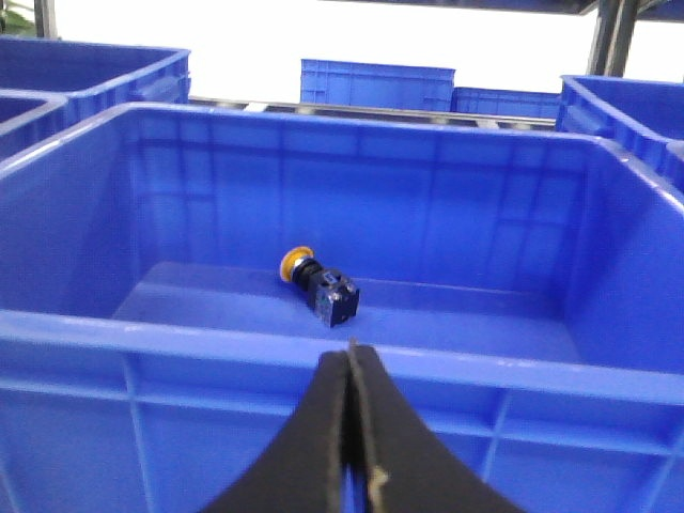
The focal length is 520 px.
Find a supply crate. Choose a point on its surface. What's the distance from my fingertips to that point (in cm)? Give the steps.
Where the fingertips would meet: pixel (352, 388), depth ≈ 11.7 cm
Supply crate: pixel (359, 84), depth ≈ 147.6 cm
Forward = object depth - fingertip depth = 147.6 - 11.7 = 135.9 cm
Right of the fingertips ≈ 5.5 cm
Down from the fingertips ≈ -47.8 cm
Total distance = √(forward² + right² + down²) = √(135.9² + 5.5² + (-47.8)²) = 144.2 cm
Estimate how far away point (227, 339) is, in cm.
19.0
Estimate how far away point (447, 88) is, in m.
1.451
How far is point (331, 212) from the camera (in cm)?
49.7
